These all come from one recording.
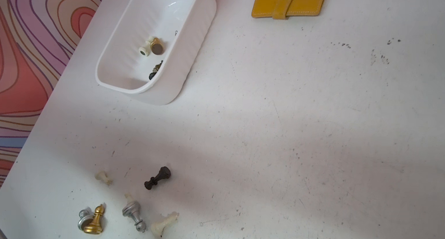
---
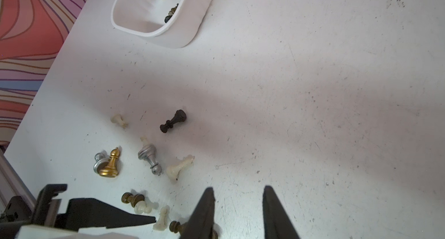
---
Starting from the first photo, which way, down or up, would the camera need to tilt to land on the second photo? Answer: down
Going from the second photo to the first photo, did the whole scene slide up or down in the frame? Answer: down
